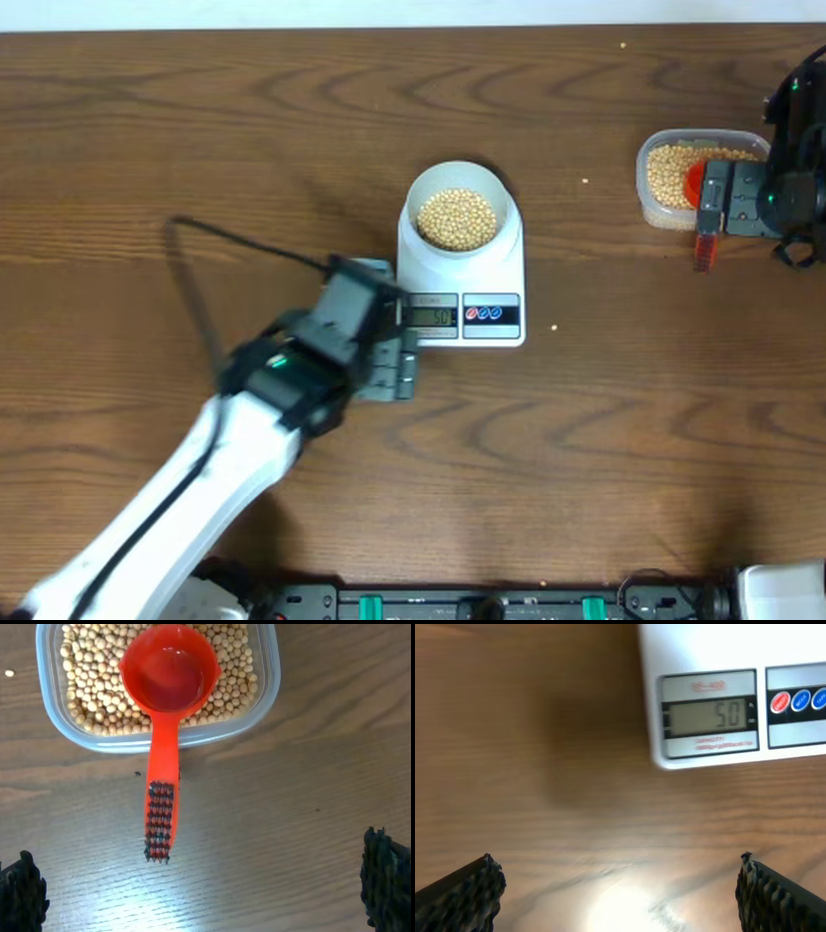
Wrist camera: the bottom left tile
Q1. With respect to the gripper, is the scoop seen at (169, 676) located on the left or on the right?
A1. Left.

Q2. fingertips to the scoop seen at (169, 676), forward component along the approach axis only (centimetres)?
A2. Approximately 15.5 centimetres.

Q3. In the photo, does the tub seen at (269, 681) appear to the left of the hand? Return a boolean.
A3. False

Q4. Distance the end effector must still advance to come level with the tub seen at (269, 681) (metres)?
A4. Approximately 0.152 metres.

